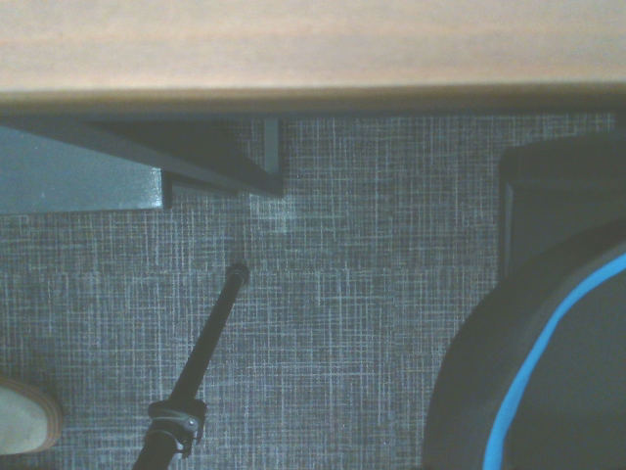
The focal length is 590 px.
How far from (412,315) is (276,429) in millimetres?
157

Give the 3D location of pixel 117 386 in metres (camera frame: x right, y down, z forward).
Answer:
(-0.172, 0.137, 0.524)

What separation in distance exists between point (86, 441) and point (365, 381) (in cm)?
25.1

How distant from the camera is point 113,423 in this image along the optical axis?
52.7 cm

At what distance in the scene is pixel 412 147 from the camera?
19.84 inches

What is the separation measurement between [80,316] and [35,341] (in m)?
0.045

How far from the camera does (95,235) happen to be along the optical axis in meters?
0.512

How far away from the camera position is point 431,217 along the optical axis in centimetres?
51.0

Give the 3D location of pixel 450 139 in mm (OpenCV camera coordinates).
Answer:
(115, -76, 503)

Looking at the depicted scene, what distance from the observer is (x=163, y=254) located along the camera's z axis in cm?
51.4

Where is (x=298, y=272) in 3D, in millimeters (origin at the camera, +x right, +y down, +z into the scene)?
(-14, 38, 517)

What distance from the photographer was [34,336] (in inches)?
20.47

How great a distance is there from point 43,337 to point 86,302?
4.9 cm

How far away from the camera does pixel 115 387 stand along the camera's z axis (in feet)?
1.720

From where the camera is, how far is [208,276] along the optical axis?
51.6 cm

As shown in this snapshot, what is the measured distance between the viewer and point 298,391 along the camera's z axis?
526mm

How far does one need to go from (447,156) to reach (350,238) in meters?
0.108

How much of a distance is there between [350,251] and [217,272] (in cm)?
11.7
